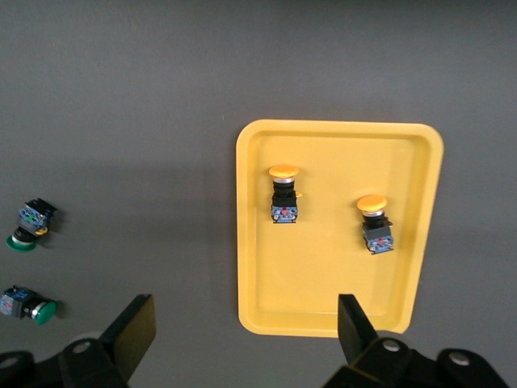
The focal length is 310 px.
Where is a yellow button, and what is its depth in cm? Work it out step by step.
Position in the image: (370, 204)
Endpoints: (357, 203), (386, 203)
Size in pixels = 386 - 357 = 29 px
Real size ~ 3.8 cm
Depth = focal length * real size / size in pixels = 310 * 3.8 / 29 = 40.6 cm
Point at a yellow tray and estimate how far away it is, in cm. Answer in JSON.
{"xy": [296, 266], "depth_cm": 48.8}
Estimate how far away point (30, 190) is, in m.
0.47
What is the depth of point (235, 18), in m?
0.39
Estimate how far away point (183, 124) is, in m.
0.43
